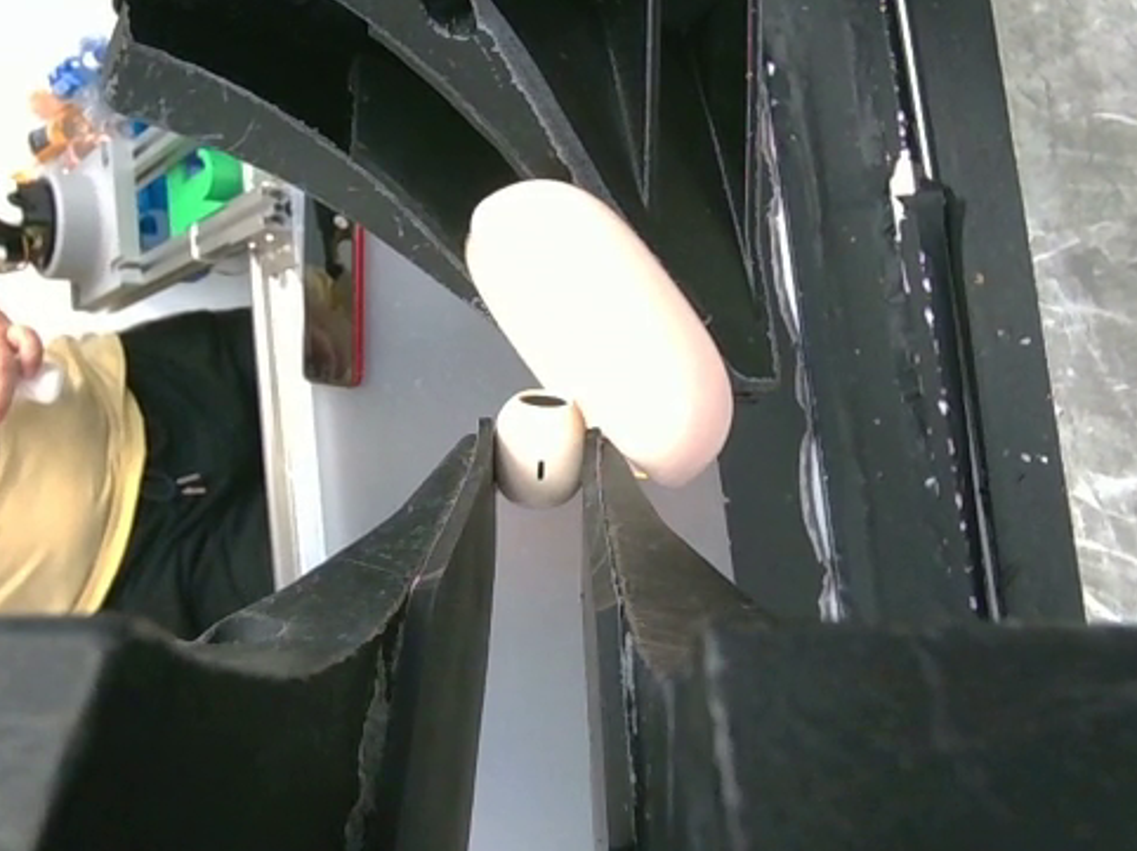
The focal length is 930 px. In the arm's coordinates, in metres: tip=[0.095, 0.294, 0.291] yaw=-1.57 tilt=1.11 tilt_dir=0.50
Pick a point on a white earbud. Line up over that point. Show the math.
White earbud: pixel (541, 430)
Where the gripper would land: (1074, 407)
Offset right in the image ~ 0.008 m (as if seen from straight overhead; perspective puts the point's pixel left of the landing spot)
Offset up in the image ~ 0.005 m (as if seen from straight overhead; perspective puts the point's pixel below the landing spot)
Image right, in the arm's axes = (cos(yaw), sin(yaw)) = (cos(-1.57), sin(-1.57)) = (0.001, -1.000)
Image up, in the arm's axes = (-sin(yaw), cos(yaw)) = (1.000, 0.001)
Move = offset right * image right + offset up * image up = 0.008 * (0.001, -1.000) + 0.005 * (1.000, 0.001) = (0.005, -0.008) m
New position = tip + move = (0.095, 0.294) + (0.005, -0.008) = (0.100, 0.286) m
Distance to move = sqrt(0.005**2 + (-0.008)**2) = 0.009 m
Lined up to begin with (within 0.02 m)? 0.009 < 0.02, so yes
